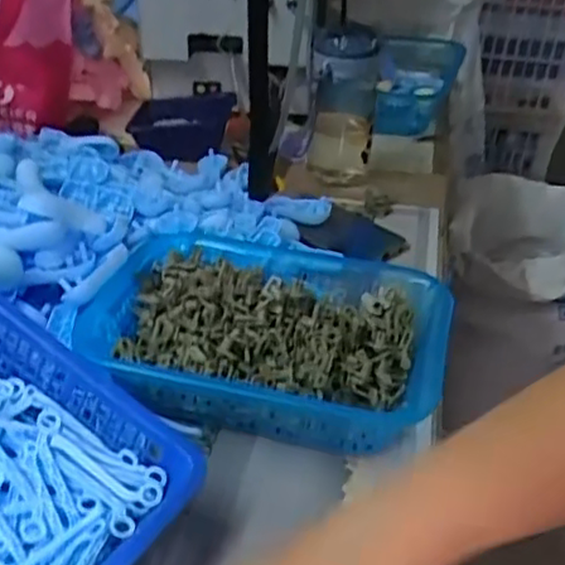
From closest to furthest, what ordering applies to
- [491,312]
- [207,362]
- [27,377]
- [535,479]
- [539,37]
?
[535,479], [27,377], [207,362], [491,312], [539,37]

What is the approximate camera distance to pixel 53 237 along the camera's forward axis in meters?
0.56

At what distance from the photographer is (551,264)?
1.17 metres

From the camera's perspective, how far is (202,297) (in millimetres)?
583

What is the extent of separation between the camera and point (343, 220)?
0.77 meters

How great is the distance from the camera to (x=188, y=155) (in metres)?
0.92

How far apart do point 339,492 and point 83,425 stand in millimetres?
172

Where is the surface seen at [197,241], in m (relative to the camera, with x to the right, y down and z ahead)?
(-0.073, -0.035, 0.624)

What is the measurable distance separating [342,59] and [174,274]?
334 mm

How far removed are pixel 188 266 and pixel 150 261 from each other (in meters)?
0.03

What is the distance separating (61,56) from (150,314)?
473 millimetres

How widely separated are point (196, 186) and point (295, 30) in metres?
0.23

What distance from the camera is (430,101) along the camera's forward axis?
3.252ft

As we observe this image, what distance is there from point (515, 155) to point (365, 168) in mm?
1124

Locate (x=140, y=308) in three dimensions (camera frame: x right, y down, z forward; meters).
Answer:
(-0.112, 0.021, 0.569)

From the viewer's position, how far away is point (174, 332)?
565 millimetres

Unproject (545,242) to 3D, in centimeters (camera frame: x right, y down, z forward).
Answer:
(49.4, -7.3, 137.9)

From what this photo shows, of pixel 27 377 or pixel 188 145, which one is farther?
pixel 188 145

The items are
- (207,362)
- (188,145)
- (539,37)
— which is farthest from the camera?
(539,37)

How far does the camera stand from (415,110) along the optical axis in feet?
3.20

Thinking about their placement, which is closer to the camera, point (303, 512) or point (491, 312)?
point (303, 512)

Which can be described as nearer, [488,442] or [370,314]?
[488,442]

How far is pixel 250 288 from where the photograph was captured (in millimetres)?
589
